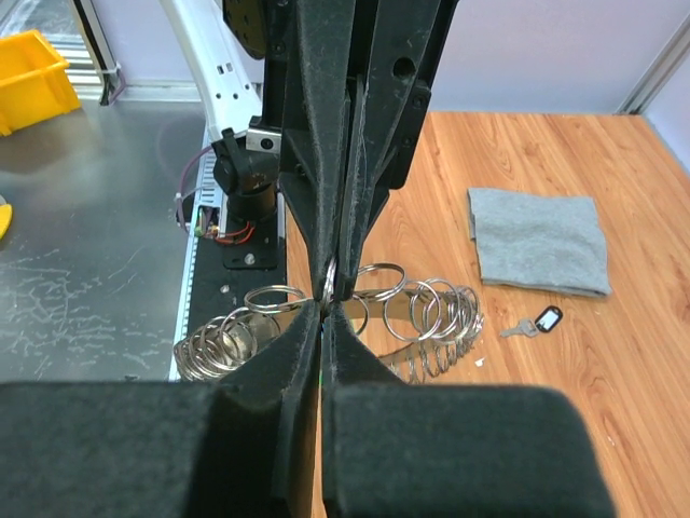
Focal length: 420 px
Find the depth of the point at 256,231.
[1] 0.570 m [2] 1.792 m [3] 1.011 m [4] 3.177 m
1
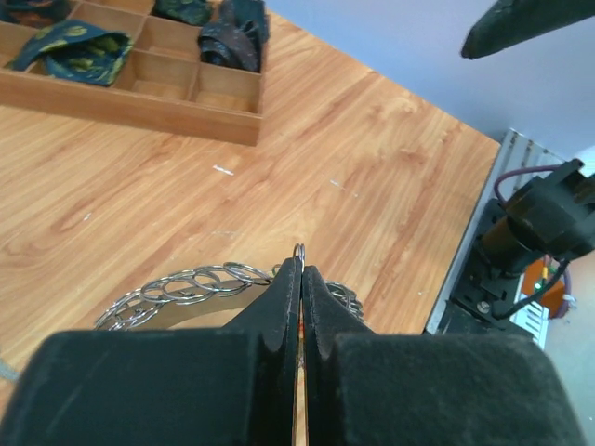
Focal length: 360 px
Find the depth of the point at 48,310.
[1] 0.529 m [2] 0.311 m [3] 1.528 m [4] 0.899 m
2
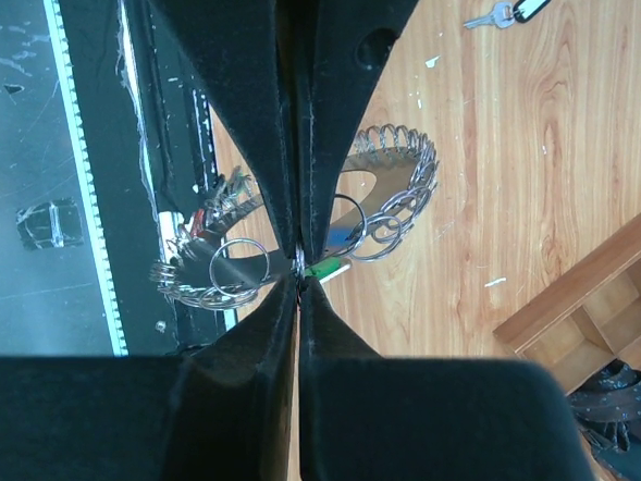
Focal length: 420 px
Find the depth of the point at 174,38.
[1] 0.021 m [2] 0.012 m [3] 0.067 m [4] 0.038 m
3
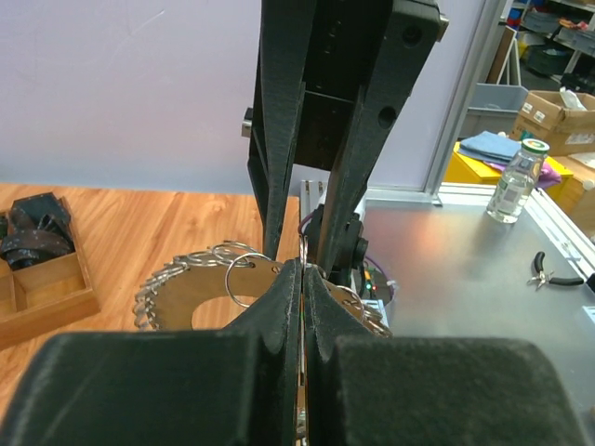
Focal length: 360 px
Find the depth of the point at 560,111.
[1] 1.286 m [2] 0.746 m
1
